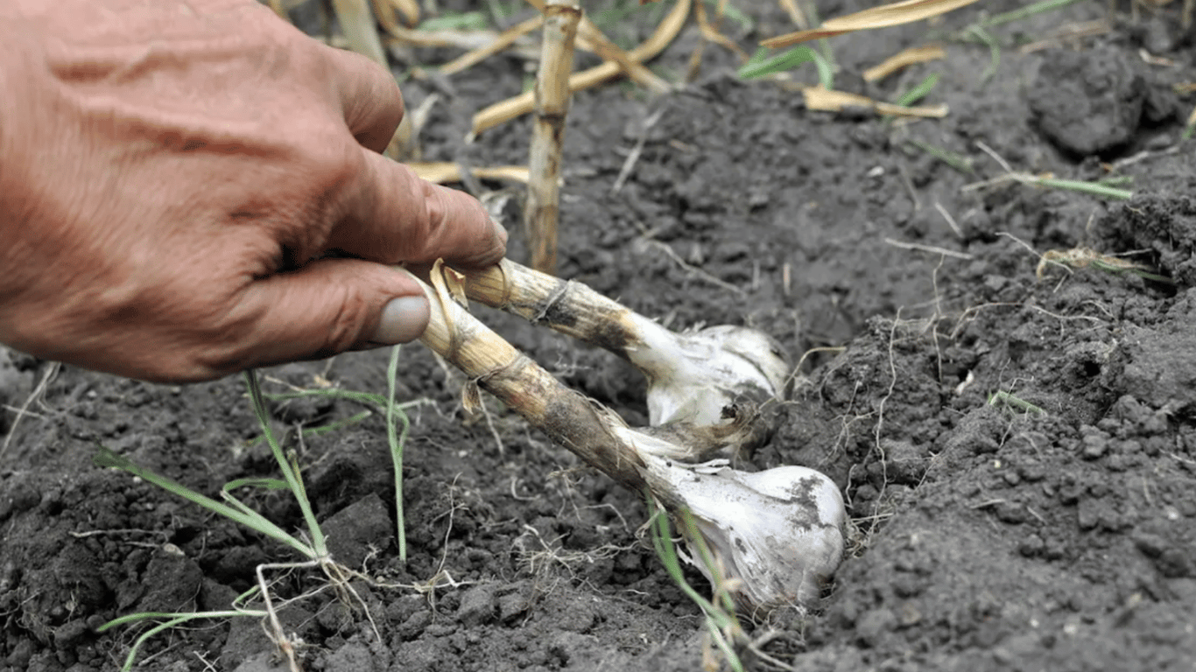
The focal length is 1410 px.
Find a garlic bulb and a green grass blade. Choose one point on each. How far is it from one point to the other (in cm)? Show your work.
Garlic bulb: at (752, 521), depth ≈ 37.8 cm
Green grass blade: at (202, 499), depth ≈ 37.8 cm
Gap in the image plane ≈ 14.7 cm
Depth gap = 37.8 − 37.8 = 0.0 cm
Straight-line distance = √(gap in the image plane² + depth gap²) = √(14.7² + 0.0²) = 14.7 cm
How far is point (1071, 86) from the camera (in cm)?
52.4
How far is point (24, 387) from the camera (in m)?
0.476
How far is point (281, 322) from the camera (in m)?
0.341
